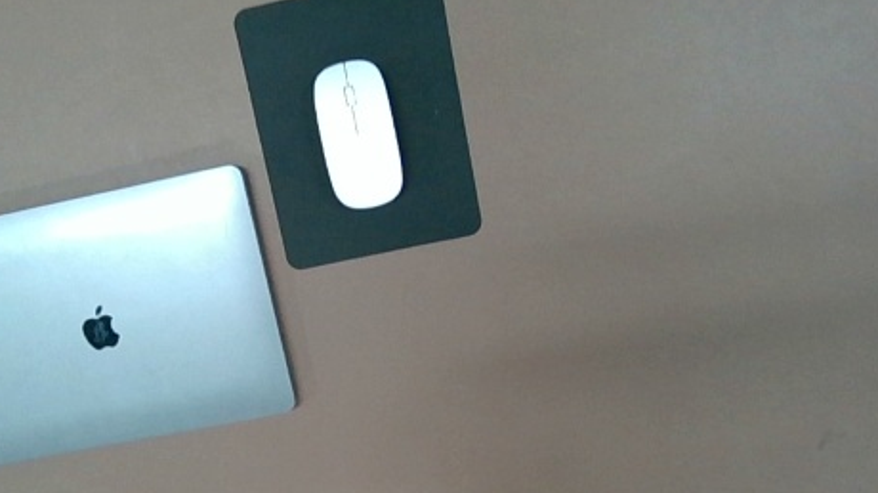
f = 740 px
Scrolling through this picture from its lower end, which of the mouse or the silver laptop do you come across first? the silver laptop
With image x growing to the right, if the target is the silver laptop and the gripper is at the mouse, is the error (target x minus gripper x) positive or negative? negative
With pixel rows counted downward from the top edge, which has the larger row number, the mouse or the silver laptop? the silver laptop
Name the side of the mouse where the silver laptop isn't, right or left. right
A snug case is made for the mouse and another for the silver laptop. Which case should the gripper reach for to store the silver laptop, the bigger box or the smaller box? the bigger box
With the mouse in the right hand and the silver laptop in the left, each pinched across its width, which hand has the larger gap between its fingers, right arm or left arm? left arm
